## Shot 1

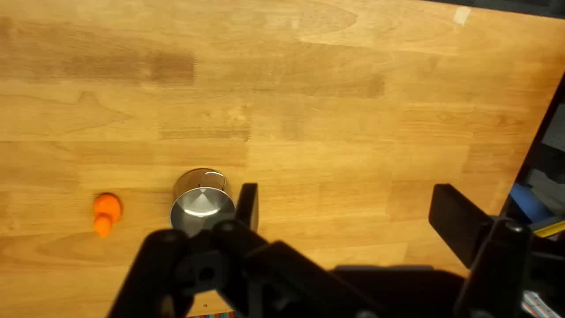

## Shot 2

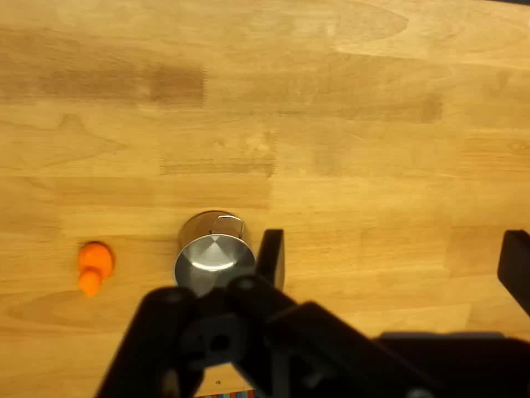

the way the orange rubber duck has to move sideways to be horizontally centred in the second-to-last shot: right.
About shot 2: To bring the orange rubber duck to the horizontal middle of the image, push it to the right.
